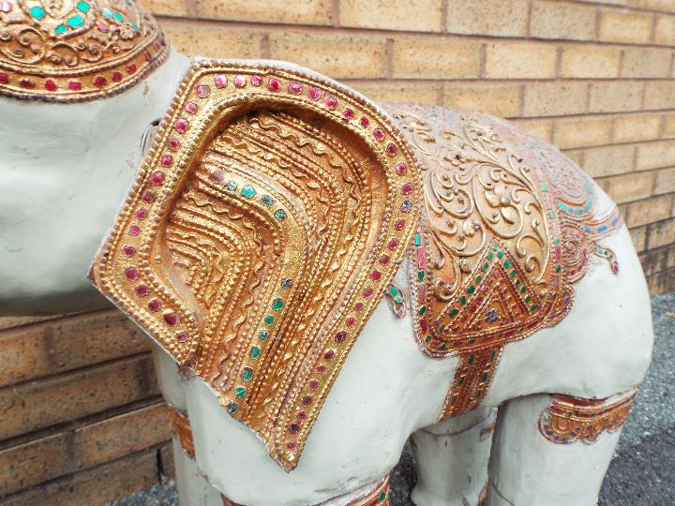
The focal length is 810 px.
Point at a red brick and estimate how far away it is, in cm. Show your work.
Position in the image: (122, 435)
Edges: (77, 451), (168, 419)
Span in the image = sqrt((168 - 77)^2 + (451 - 419)^2) = 96 px
True span: about 16.0 cm
Depth = focal length * true span / span in the image = 810 * 16.0 / 96 = 135.0 cm
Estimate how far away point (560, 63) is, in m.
1.757
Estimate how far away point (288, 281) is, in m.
0.692
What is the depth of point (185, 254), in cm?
68.9
